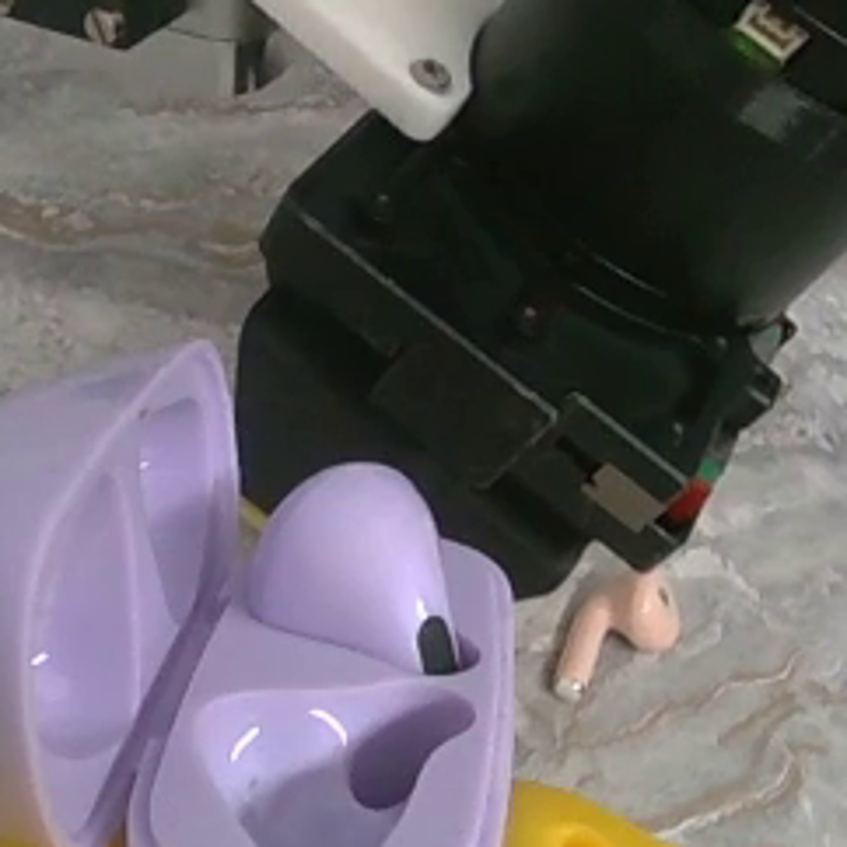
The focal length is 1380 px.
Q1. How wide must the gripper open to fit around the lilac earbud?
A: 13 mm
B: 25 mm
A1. A

